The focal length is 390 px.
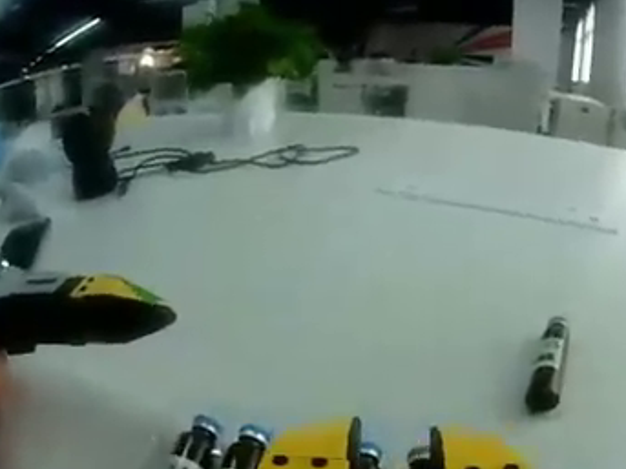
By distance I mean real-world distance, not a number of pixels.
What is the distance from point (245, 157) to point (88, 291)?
53.8 cm

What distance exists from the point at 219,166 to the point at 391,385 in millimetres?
519

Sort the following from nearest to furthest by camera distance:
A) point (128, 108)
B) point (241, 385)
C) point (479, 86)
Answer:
point (241, 385) < point (479, 86) < point (128, 108)

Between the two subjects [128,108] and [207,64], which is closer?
[207,64]

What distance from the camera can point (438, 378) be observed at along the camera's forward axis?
190 mm

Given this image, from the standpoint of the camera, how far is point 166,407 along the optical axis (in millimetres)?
187

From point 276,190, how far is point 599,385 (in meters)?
0.423

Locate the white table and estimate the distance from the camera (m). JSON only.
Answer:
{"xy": [407, 263], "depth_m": 0.307}

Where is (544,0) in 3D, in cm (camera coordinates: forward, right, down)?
(356.2, 270.9, -303.5)

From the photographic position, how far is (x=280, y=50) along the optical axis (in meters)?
0.763

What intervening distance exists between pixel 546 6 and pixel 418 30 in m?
1.727

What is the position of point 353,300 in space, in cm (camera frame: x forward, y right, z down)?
(26.7, 2.8, 4.6)

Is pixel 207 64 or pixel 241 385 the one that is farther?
pixel 207 64

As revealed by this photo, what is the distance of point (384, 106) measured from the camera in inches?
156.84

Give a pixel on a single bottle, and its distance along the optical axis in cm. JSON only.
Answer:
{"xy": [542, 364], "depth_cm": 16.8}

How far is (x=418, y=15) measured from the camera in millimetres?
4337

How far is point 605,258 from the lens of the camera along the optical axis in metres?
0.278

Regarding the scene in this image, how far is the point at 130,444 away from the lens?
0.163 meters

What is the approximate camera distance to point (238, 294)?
0.936ft
